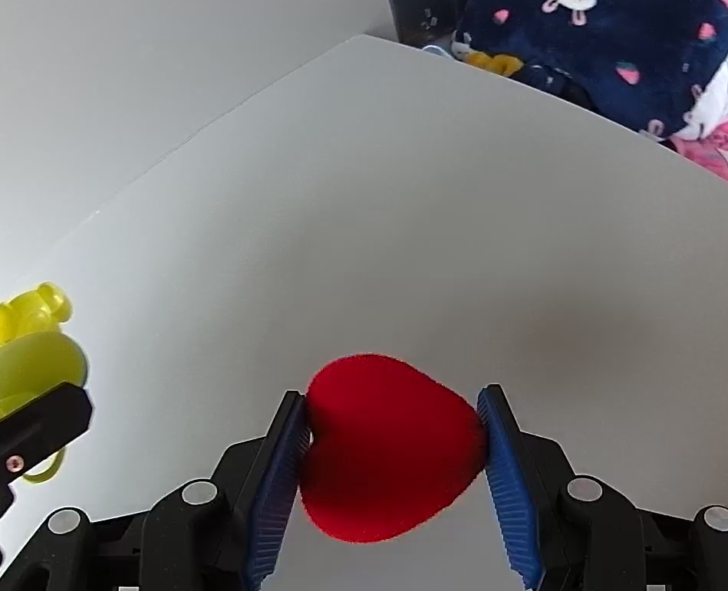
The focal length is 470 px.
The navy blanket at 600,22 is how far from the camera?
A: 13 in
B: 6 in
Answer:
A
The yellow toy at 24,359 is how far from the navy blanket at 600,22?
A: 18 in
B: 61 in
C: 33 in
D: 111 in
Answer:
A
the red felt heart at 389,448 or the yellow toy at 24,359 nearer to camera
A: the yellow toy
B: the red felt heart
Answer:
B
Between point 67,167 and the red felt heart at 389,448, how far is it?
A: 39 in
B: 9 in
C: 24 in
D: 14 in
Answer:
D
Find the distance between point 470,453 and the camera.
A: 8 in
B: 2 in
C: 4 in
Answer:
C
